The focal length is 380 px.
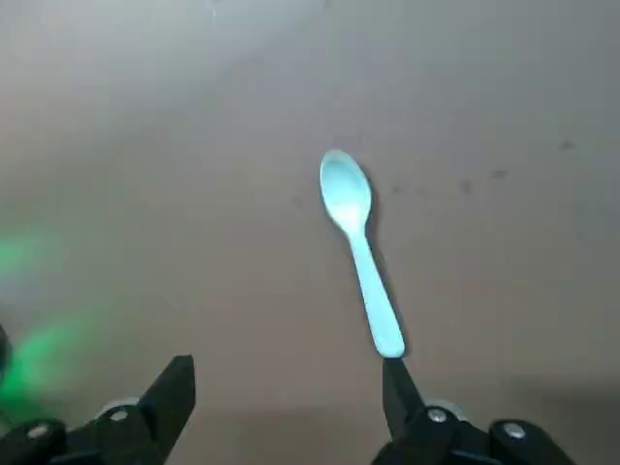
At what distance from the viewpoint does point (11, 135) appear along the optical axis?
1.248ft

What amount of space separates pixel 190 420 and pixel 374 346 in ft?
0.808

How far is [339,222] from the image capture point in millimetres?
269

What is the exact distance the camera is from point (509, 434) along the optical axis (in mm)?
91

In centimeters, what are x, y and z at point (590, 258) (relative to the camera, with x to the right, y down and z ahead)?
(16.6, 1.4, 22.2)

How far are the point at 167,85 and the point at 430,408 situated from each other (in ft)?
0.962

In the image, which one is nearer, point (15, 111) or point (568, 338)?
point (568, 338)

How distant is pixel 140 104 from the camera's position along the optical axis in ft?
1.015

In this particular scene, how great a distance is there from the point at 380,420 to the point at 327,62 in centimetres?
28.3

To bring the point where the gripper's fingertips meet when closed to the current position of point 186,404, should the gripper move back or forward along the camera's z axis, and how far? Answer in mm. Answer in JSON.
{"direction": "back", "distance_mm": 22}

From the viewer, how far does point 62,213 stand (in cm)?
38.7

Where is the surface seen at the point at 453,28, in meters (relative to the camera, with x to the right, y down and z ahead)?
(0.082, -0.118, 0.213)

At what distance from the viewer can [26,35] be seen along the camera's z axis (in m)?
0.333

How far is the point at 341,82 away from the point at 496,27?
0.305 ft

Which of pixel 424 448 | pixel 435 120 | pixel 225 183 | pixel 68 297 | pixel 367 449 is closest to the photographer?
pixel 424 448

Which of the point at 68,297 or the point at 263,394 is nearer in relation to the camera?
the point at 263,394

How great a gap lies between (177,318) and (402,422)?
1.004 ft

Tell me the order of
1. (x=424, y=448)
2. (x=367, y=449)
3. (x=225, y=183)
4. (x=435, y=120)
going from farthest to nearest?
(x=367, y=449)
(x=225, y=183)
(x=435, y=120)
(x=424, y=448)

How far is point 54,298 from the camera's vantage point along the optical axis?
0.438 metres

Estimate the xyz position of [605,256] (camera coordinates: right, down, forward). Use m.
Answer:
(0.173, 0.013, 0.218)

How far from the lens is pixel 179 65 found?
286mm

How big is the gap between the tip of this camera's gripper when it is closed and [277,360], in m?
0.192

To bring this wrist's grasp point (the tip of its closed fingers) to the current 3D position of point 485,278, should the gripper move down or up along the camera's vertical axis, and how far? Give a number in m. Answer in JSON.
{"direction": "up", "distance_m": 0.025}

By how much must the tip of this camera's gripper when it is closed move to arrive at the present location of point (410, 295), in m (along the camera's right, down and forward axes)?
(0.080, -0.010, 0.116)

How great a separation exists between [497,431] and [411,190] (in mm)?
176

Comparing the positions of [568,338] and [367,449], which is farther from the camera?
[367,449]

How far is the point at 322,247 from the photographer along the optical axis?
11.27 inches
